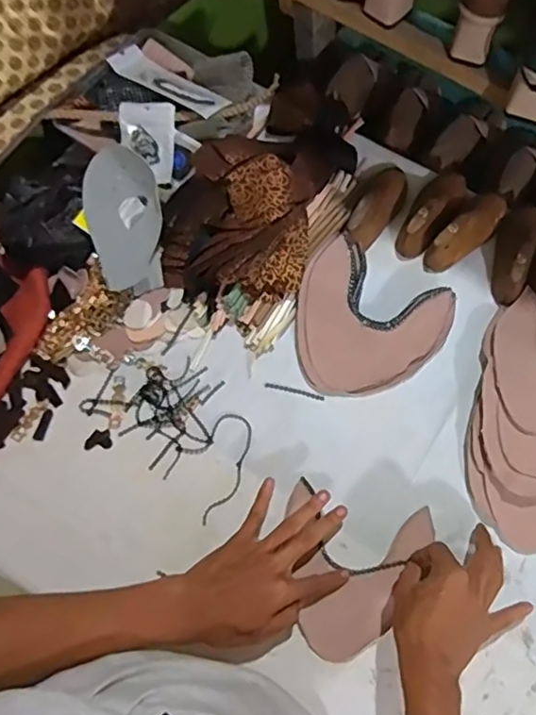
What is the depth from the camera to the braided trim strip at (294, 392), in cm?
68.2
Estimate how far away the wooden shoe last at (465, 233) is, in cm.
73.1
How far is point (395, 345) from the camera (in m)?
0.658
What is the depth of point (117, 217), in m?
0.669
